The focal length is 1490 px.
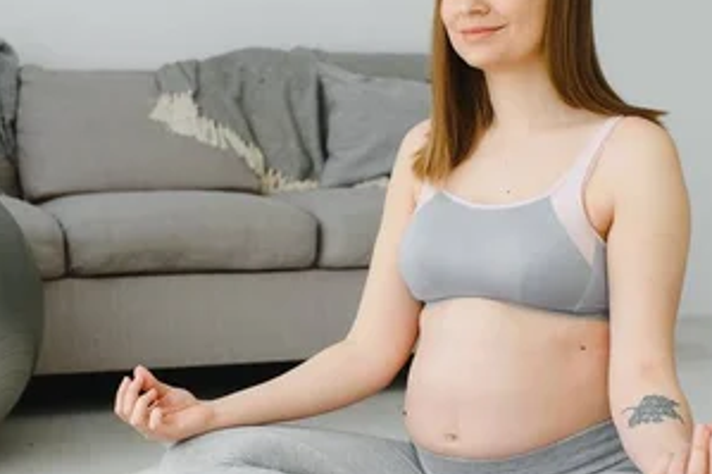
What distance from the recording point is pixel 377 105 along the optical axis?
3.76 meters

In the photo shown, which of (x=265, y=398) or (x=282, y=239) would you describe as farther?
(x=282, y=239)

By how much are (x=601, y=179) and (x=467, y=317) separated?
0.21 metres

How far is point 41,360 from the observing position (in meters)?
3.00

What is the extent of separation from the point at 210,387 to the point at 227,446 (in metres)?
1.76

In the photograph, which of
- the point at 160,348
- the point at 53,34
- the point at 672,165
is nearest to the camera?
the point at 672,165

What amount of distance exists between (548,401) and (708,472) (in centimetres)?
26

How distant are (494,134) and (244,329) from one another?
1.53m

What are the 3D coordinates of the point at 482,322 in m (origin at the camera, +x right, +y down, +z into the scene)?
(0.14, 0.09, 1.65)

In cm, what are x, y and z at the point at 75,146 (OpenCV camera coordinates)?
(-66, -21, 348)

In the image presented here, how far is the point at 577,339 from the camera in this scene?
1635 millimetres

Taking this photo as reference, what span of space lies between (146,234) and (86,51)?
1033 millimetres

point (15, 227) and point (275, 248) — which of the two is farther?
point (275, 248)

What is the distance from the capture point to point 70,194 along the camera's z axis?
3465 millimetres

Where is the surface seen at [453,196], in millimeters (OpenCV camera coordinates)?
(111, -46, 1724)

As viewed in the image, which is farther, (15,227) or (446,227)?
(15,227)

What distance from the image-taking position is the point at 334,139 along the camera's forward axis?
3748 mm

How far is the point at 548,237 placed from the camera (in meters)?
1.62

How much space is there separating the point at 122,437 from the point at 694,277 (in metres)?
2.45

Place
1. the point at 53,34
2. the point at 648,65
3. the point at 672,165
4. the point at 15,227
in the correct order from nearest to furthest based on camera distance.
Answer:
the point at 672,165
the point at 15,227
the point at 53,34
the point at 648,65

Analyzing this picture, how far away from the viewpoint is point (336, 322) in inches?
129

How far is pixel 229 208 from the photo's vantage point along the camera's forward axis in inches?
125

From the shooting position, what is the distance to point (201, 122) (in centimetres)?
363
